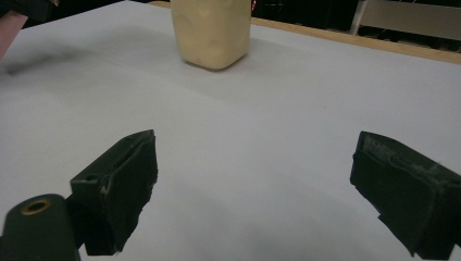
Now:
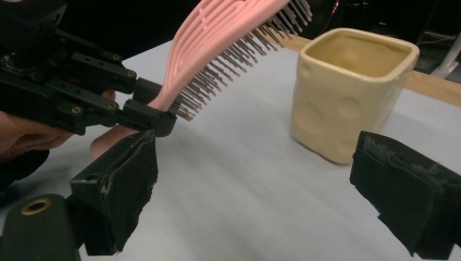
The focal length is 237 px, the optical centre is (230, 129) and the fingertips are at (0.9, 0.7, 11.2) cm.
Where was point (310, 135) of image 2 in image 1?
[189, 48]
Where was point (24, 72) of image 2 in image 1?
out of view
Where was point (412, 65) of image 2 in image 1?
out of view
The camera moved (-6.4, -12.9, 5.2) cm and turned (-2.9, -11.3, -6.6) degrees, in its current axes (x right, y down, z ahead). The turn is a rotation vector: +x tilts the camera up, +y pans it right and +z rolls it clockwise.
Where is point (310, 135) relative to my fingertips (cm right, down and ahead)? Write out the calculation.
Match in image 1: (189, 48)
Lens distortion: small
Without the rotation = (189, 48) rotated by (2.9, 11.3, 6.6) degrees = (246, 34)
Disparity in y = 34 - 135 = -101 px
Pixels from centre = 34 - 129 = -95 px
Depth = (focal length * move down - pixels from centre * move ahead) / disparity = (237 * (-12.9) - (-95) * 5.2) / (-101) = (-3057.3 - (-494)) / (-101) = -2563.3 / (-101) = 25.4 cm
Right of the camera = (x - centre x) * depth / focal length = (310 - 230) * 25.4 / 237 = 8.6 cm
Down from the camera = (y - centre y) * depth / focal length = (135 - 129) * 25.4 / 237 = 0.6 cm
Offset = (right, down, depth) - fingertips = (8.6, 0.6, 25.4) - (0.9, 0.7, 11.2) = (7.7, -0.1, 14.2) cm
Between the fingers? no
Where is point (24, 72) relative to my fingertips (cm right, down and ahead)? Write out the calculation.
Match in image 1: out of view, so can't triangulate
Estimated depth: about 15.1 cm
Right of the camera = (x - centre x) * depth / focal length = (24 - 230) * 15.1 / 237 = -13.1 cm
Down from the camera = (y - centre y) * depth / focal length = (72 - 129) * 15.1 / 237 = -3.6 cm
Offset = (right, down, depth) - fingertips = (-13.1, -3.6, 15.1) - (0.9, 0.7, 11.2) = (-14.0, -4.3, 3.9) cm
Between the fingers? no
